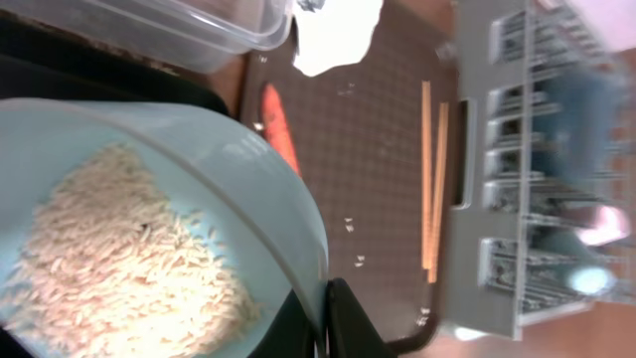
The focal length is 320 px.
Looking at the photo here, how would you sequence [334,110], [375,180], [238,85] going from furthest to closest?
1. [375,180]
2. [334,110]
3. [238,85]

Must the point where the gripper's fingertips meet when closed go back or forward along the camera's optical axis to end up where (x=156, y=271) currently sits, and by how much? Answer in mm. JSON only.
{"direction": "forward", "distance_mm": 29}

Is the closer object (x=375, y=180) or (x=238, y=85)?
(x=238, y=85)

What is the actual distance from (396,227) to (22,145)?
0.343 meters

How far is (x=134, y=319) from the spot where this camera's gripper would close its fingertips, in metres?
0.079

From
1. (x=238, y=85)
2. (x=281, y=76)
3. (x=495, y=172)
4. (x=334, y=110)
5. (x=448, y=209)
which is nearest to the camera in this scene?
(x=238, y=85)

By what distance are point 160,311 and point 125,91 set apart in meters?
0.166

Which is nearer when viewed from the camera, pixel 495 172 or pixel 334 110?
pixel 334 110

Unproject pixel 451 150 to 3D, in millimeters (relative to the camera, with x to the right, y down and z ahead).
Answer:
(177, -39, 436)

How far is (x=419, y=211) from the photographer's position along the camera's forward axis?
1.341 feet

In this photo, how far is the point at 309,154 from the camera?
1.032 ft

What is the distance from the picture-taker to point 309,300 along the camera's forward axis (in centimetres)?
7.8

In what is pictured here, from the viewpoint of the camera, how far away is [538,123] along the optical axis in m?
0.473

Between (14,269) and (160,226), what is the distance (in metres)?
0.047

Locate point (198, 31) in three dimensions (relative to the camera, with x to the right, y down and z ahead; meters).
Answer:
(-0.069, -0.084, 0.181)

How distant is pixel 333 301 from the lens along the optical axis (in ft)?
0.245

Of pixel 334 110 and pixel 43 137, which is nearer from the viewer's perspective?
pixel 43 137

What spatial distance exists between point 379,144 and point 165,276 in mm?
285

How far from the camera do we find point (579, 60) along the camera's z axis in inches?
21.25

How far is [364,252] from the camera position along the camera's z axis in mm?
353

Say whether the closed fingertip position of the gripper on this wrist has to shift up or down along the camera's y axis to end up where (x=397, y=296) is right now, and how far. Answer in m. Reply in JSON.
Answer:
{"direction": "down", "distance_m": 0.106}

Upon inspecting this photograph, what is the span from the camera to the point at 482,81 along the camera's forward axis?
1.386 feet

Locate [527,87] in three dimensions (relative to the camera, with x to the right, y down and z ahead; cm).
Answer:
(24.6, -11.0, 38.0)

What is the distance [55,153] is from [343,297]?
106mm

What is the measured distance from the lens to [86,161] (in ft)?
0.372

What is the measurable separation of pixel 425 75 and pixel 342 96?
0.149 metres

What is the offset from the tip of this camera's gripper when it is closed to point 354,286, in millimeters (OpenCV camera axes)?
(37, 81, 249)
